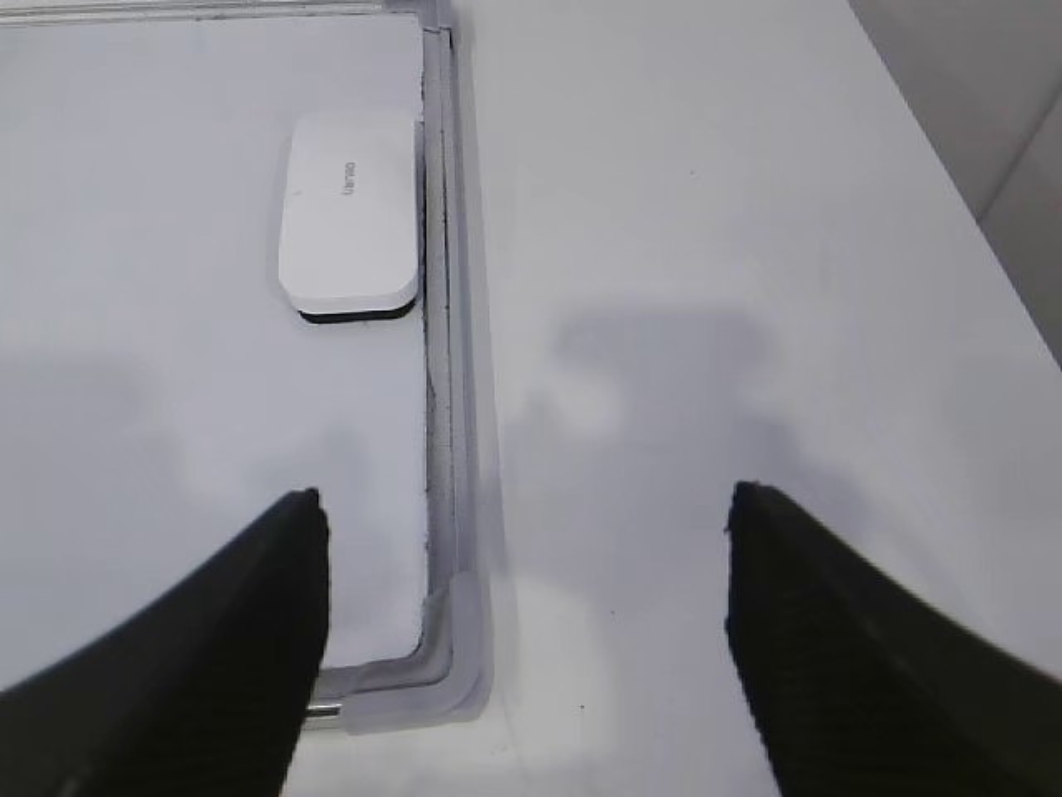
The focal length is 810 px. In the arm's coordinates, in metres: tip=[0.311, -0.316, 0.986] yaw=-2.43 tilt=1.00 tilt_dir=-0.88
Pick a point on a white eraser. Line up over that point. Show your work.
White eraser: at (349, 228)
Going straight down, the gripper lands at: (505, 732)
Gap right in the image ≈ -0.070 m
Gap up in the image ≈ 0.214 m
Image right, in the arm's axes = (cos(yaw), sin(yaw)) = (cos(-2.43), sin(-2.43)) = (-0.757, -0.653)
Image up, in the arm's axes = (-sin(yaw), cos(yaw)) = (0.653, -0.757)
Move = gap right · image right + gap up · image up = -0.070 · (-0.757, -0.653) + 0.214 · (0.653, -0.757) = (0.193, -0.116) m
Target = tip + move = (0.311, -0.316) + (0.193, -0.116) = (0.504, -0.432) m
Length of the move = √(0.193² + (-0.116)²) = 0.225 m
Already lined up (within 0.02 m)? 0.225 ≥ 0.02, so no
